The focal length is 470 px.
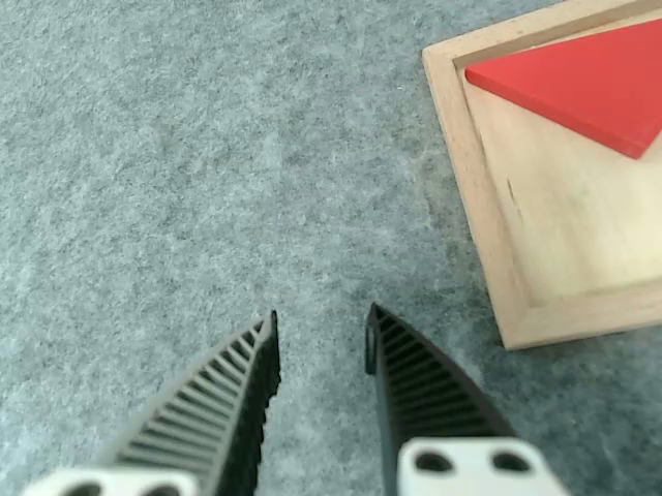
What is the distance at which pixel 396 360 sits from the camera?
106 mm

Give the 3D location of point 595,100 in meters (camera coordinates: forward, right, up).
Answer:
(0.154, 0.087, 0.049)

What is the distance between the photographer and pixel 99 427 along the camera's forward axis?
177 millimetres

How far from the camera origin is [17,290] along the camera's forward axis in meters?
0.212

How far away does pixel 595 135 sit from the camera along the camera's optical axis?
15.3 centimetres

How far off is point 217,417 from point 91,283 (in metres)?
0.142

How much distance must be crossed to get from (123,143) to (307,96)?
92 mm

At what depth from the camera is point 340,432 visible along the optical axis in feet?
0.493

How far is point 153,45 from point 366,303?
17.6cm

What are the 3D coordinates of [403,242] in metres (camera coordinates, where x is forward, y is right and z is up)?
(0.165, 0.026, 0.003)

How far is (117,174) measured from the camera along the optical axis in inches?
8.51

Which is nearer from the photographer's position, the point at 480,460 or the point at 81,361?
the point at 480,460

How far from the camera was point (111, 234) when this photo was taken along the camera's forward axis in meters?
0.206

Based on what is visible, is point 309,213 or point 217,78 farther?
point 217,78

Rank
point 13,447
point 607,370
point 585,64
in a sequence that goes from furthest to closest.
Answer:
point 13,447
point 585,64
point 607,370

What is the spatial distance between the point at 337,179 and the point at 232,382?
104 mm

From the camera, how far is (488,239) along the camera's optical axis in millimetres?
151

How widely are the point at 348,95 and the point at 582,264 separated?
0.109 m

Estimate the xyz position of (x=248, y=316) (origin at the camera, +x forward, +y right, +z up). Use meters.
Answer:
(0.173, -0.030, -0.025)

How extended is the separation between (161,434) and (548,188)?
13.5cm

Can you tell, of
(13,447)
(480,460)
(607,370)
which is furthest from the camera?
(13,447)

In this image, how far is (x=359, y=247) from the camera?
0.554 feet

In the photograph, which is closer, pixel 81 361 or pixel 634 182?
pixel 634 182
